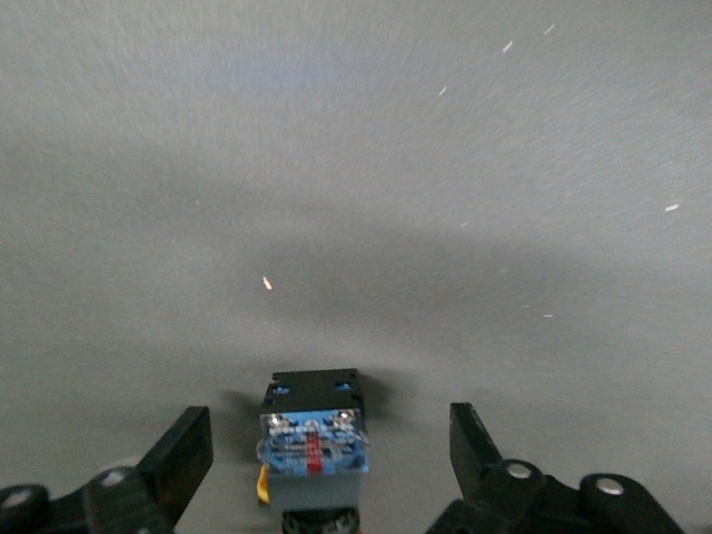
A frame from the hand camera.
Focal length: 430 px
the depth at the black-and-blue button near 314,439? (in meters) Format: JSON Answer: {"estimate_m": 0.133}
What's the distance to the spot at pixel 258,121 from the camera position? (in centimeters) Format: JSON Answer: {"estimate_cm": 14.0}
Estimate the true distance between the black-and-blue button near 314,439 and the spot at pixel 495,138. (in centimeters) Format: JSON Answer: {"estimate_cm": 11.4}
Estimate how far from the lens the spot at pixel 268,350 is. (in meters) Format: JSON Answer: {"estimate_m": 0.160}
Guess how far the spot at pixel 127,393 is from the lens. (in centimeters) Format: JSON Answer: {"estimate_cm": 16.2}
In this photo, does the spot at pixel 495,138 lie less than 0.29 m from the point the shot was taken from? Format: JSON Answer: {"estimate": true}
